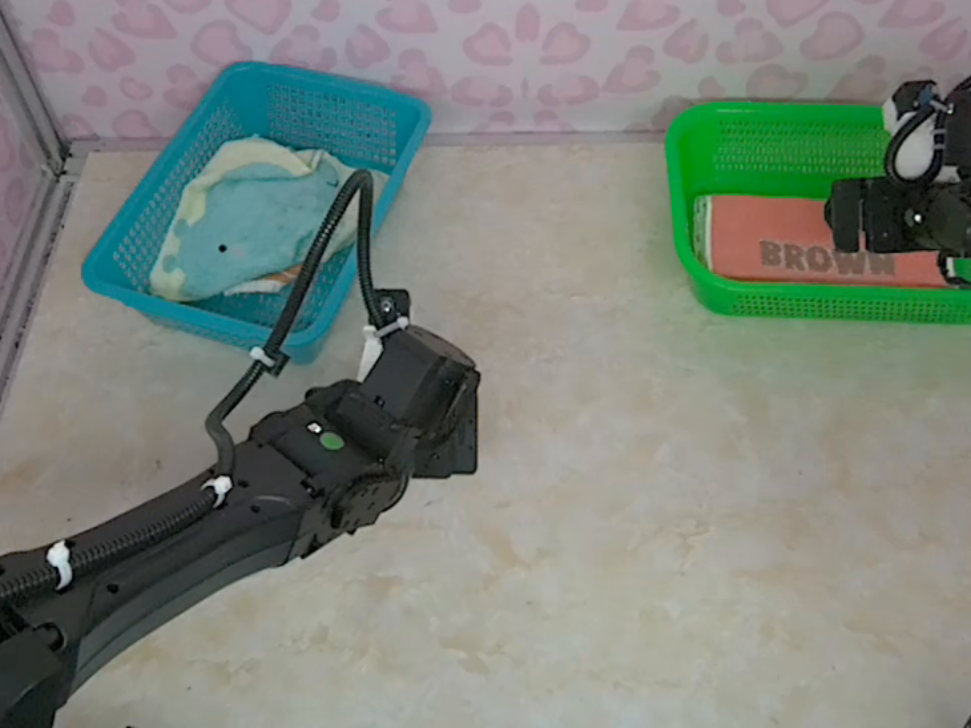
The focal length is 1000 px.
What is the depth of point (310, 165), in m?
1.151
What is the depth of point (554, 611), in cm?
87.0
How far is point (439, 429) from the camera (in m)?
0.689
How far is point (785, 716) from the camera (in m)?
0.814
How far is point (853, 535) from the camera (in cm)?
91.2
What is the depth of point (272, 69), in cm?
118.1
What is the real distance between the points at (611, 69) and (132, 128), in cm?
60.0
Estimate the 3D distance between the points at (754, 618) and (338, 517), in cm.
44.7
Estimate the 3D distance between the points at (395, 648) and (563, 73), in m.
0.663
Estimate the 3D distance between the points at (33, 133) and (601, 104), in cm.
69.7
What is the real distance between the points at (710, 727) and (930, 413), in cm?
38.7
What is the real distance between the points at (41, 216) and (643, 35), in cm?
75.8
